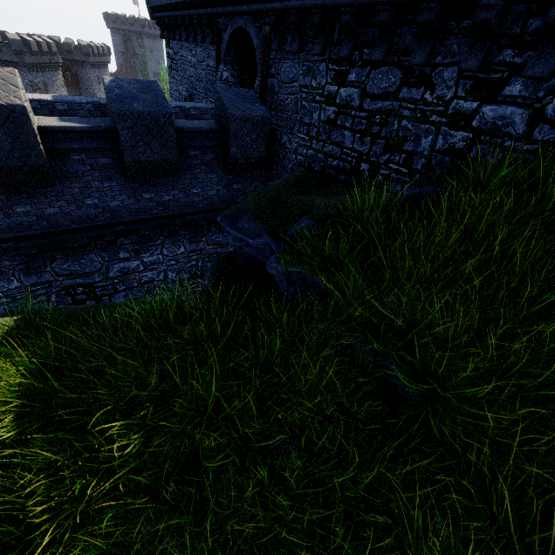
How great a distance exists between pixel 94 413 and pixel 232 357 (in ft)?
5.24

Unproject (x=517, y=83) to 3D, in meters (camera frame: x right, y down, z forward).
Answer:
(3.74, -3.02, 4.34)

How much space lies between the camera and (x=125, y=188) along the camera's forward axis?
26.6 feet

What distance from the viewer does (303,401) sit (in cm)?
325

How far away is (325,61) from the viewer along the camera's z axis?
7223mm

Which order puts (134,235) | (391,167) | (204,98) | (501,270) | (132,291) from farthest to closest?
(204,98), (132,291), (134,235), (391,167), (501,270)

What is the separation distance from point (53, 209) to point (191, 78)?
10885 millimetres

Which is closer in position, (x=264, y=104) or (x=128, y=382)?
(x=128, y=382)

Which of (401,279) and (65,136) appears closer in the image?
(401,279)

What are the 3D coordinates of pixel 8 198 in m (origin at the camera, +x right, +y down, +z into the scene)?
(-6.57, -1.92, 6.82)

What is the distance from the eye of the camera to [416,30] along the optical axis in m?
5.31

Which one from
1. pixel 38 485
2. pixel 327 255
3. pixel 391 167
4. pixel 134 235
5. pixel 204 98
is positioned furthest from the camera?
pixel 204 98

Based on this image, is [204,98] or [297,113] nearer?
[297,113]

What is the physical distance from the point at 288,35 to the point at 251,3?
179 cm

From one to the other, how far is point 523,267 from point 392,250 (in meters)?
1.49

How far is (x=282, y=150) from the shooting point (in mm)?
9621

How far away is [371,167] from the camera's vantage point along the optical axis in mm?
6888

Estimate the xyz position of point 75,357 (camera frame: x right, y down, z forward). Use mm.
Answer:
(-2537, 1006, 3510)

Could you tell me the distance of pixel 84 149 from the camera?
23.1 ft

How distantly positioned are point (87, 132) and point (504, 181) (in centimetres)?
887

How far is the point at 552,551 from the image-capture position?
7.47ft

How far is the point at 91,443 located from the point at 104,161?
7.22 m

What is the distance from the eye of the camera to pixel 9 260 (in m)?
7.97
